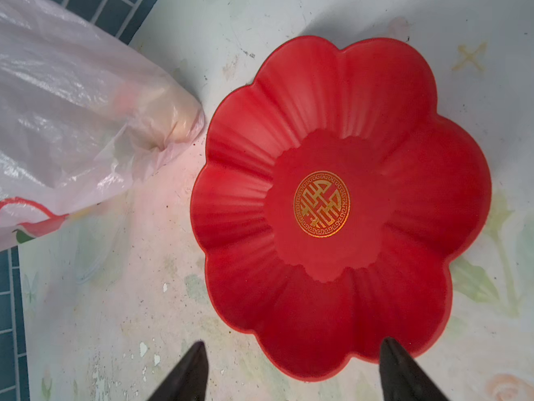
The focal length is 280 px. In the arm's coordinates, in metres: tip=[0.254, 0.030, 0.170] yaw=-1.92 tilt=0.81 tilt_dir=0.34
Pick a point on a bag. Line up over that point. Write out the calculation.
Bag: at (38, 117)
Going straight down, the gripper lands at: (391, 286)
Gap right in the image: about -0.276 m
Gap up in the image: about 0.141 m
Image right, in the arm's axes = (cos(yaw), sin(yaw)) = (cos(-1.92), sin(-1.92)) = (-0.342, -0.940)
Image up, in the arm's axes = (-sin(yaw), cos(yaw)) = (0.940, -0.342)
Move = gap right * image right + gap up * image up = -0.276 * (-0.342, -0.940) + 0.141 * (0.940, -0.342) = (0.227, 0.211) m
Goal = tip + move = (0.254, 0.030) + (0.227, 0.211) = (0.481, 0.241) m
Length of the move = sqrt(0.227^2 + 0.211^2) = 0.310 m
Lined up before the move (within 0.02 m)? 0.310 >= 0.02, so no
